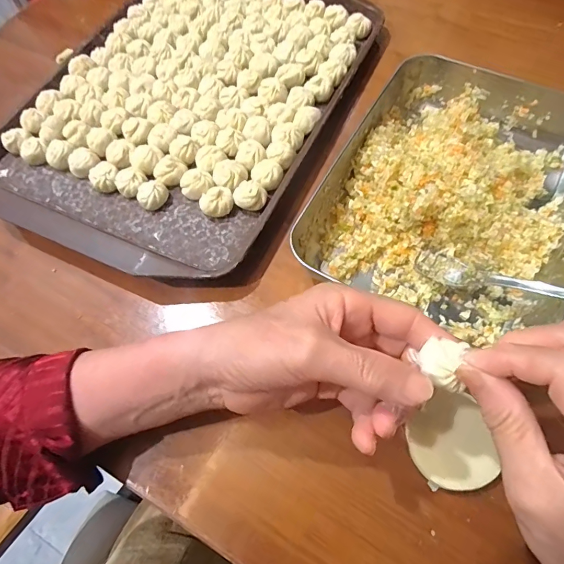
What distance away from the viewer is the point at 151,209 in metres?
0.358

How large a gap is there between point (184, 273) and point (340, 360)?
0.552 ft

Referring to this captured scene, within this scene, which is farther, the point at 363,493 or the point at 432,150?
the point at 432,150

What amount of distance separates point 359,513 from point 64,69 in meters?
0.522

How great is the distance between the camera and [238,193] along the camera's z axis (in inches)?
13.55

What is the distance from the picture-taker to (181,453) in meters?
0.279

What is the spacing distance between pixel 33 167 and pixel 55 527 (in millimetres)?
1026

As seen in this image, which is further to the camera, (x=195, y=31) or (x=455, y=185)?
(x=195, y=31)

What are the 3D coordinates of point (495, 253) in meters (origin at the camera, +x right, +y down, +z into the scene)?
(0.173, -0.022, 0.309)

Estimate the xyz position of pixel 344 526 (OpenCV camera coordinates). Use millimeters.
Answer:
(42, 162, 254)

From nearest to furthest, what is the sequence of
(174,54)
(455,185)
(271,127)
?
1. (455,185)
2. (271,127)
3. (174,54)

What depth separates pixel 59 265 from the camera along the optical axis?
1.178ft

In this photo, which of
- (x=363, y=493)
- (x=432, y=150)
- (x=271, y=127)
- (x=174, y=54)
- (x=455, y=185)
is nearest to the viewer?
(x=363, y=493)

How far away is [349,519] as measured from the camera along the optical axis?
0.255m

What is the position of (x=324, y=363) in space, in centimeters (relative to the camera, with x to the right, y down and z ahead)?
(2.1, 4.0, 18.7)

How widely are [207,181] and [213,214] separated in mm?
34

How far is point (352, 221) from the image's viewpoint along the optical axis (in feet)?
1.125

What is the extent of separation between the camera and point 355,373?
185mm

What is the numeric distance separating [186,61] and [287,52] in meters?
0.109

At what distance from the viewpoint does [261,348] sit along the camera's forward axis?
0.658 feet

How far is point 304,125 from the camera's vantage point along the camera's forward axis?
37.3 centimetres

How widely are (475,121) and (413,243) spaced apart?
0.480 ft

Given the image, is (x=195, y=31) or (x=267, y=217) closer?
(x=267, y=217)
